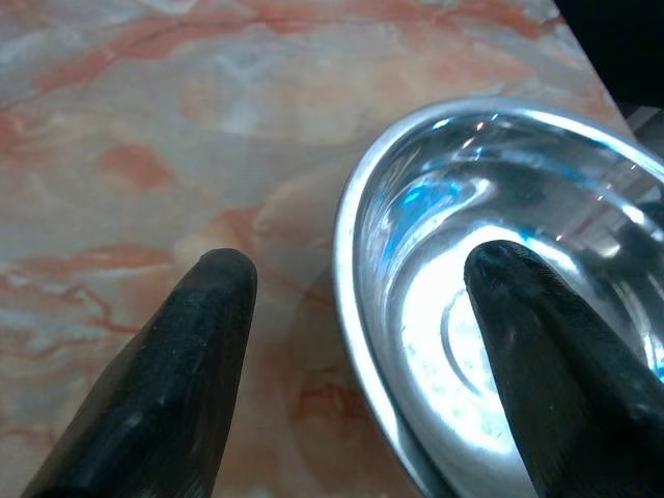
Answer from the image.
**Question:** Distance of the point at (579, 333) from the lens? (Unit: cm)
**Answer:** 6.8 cm.

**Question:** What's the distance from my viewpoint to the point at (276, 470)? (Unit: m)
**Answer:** It's 0.117 m away.

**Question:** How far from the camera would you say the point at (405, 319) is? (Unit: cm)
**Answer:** 14.6 cm from the camera.

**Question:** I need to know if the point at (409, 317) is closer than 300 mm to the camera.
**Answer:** yep

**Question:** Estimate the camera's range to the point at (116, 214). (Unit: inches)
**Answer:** Looks like 5.8 in.

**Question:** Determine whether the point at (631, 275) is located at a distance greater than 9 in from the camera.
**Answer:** nope

